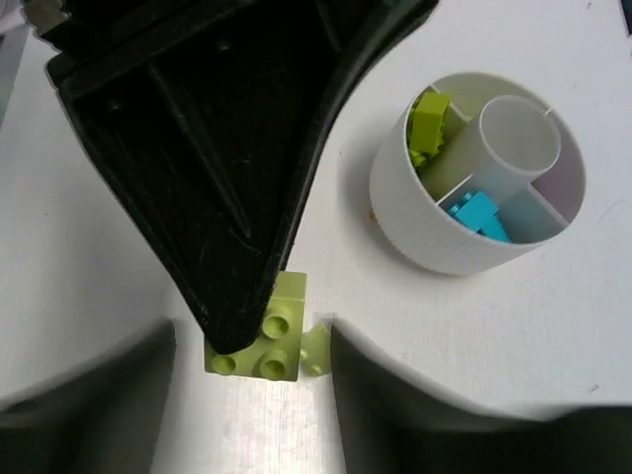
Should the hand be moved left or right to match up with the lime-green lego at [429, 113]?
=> Right, judging by the image.
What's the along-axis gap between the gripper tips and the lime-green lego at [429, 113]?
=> Around 21.5 centimetres to go.
